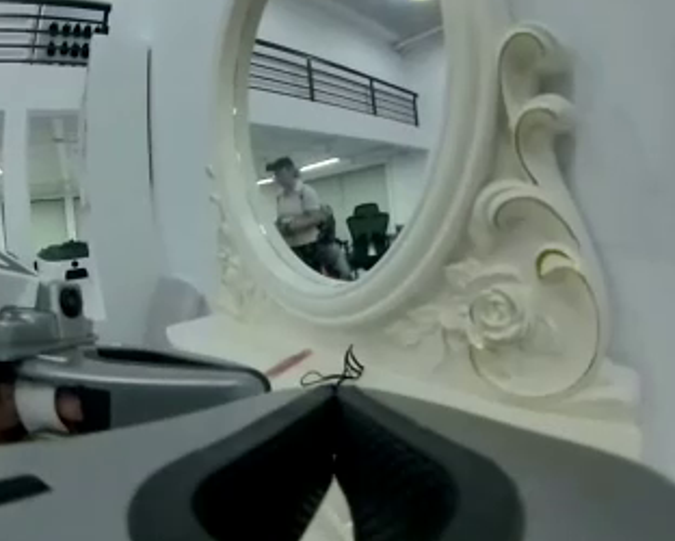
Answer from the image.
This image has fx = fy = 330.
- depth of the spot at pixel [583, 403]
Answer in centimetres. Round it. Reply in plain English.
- Along the camera's viewing axis, the spot at pixel [583, 403] is 23 centimetres out.
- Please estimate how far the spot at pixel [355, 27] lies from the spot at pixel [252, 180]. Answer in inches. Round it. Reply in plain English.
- Going straight from the spot at pixel [355, 27] to the spot at pixel [252, 180] covers 13 inches.
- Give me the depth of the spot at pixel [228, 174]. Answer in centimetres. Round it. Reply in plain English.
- Seen from the camera, the spot at pixel [228, 174] lies at a depth of 57 centimetres.
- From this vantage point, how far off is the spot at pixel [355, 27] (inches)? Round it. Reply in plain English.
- From the viewpoint of this photo, the spot at pixel [355, 27] is 14 inches away.
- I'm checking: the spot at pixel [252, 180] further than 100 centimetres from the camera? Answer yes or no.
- no
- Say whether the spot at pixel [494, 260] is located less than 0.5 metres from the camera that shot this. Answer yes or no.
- yes
